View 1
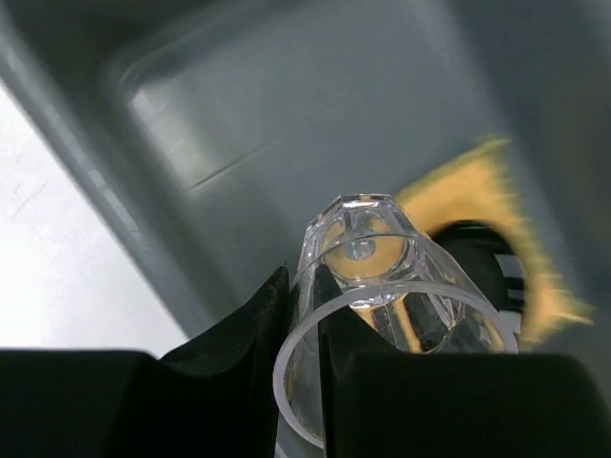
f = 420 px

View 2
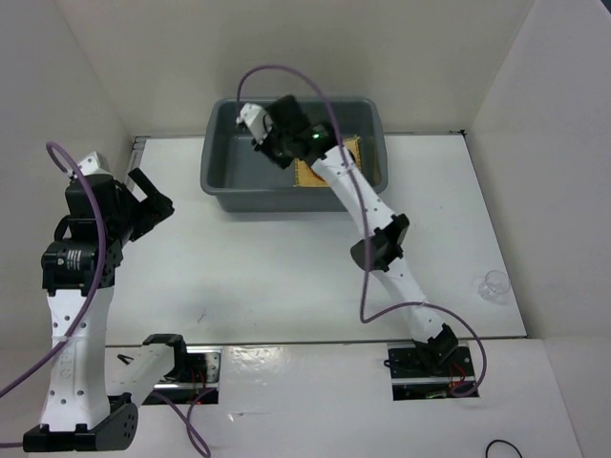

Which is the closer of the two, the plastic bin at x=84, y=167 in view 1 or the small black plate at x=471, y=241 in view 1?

the plastic bin

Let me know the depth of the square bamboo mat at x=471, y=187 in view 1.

39.2 cm

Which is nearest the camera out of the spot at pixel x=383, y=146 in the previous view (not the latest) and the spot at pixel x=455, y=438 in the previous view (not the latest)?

the spot at pixel x=455, y=438 in the previous view (not the latest)

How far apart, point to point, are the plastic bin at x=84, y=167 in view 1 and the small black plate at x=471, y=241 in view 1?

31.9 cm

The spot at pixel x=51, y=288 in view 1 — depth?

32.8 cm

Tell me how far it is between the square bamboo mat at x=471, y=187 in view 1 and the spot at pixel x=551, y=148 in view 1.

8.6 cm

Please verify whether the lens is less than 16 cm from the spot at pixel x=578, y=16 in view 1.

no

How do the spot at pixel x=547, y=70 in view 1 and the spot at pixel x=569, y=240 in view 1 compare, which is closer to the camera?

the spot at pixel x=547, y=70 in view 1

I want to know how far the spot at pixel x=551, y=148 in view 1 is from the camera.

38.8 cm

